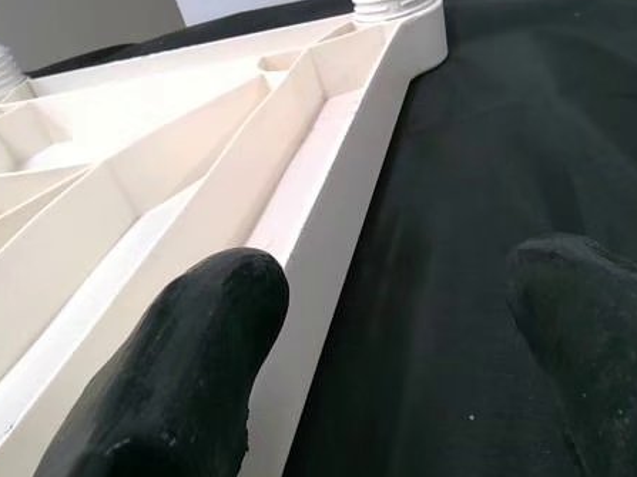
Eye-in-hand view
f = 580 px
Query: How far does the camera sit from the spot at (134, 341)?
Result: Around 7.2 centimetres.
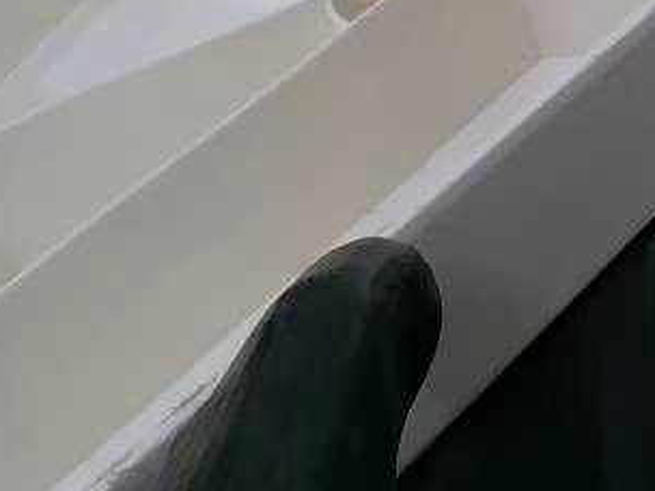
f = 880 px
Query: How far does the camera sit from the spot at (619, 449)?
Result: Around 12.0 centimetres.
